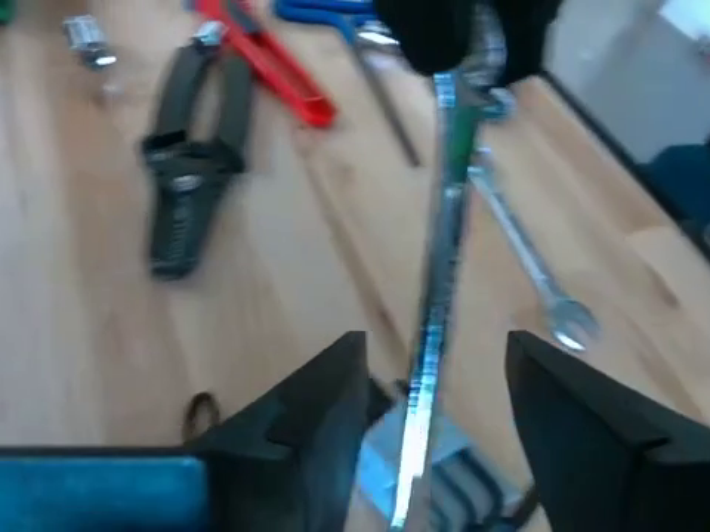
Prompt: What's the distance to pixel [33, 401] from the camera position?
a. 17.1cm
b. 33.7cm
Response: a. 17.1cm

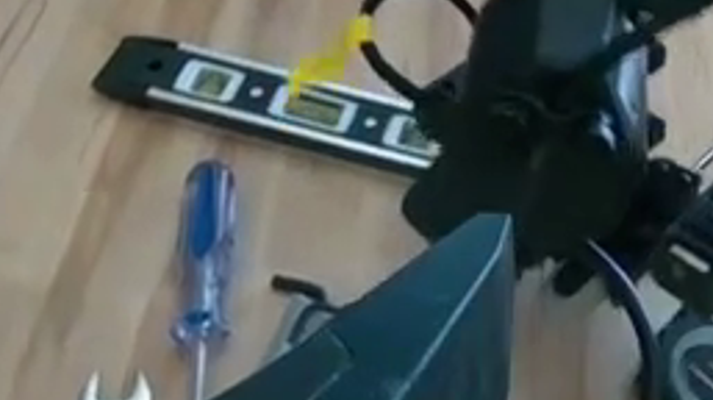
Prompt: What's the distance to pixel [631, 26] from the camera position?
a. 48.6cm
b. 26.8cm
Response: b. 26.8cm

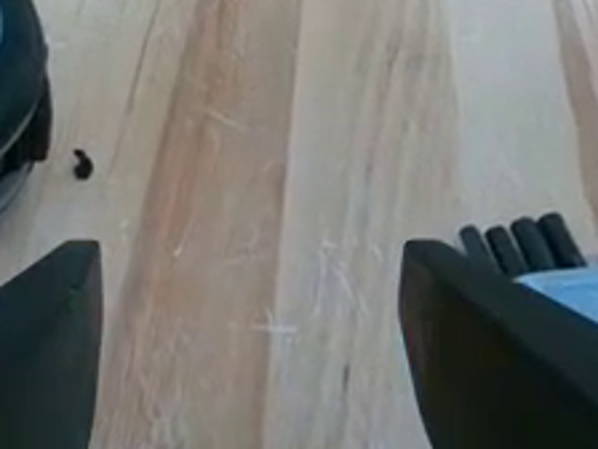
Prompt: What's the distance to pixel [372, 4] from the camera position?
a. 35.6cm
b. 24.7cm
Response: b. 24.7cm

